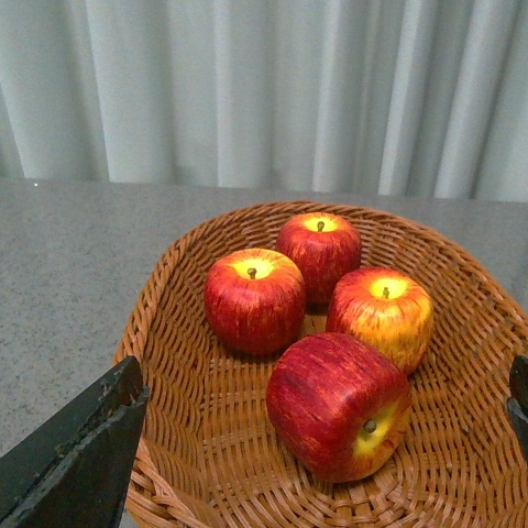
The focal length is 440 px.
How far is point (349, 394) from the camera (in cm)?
19.6
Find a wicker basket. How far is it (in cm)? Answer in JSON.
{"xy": [211, 466], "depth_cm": 23.2}
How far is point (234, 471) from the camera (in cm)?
23.2
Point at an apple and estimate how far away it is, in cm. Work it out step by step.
Location: (253, 288)
Opposite edges: (254, 249), (254, 354)
Size in pixels = 354 - 249 = 105 px
Physical size: about 7.3 cm
Depth = focal length * physical size / size in pixels = 440 * 7.3 / 105 = 30.6 cm
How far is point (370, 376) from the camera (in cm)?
20.3
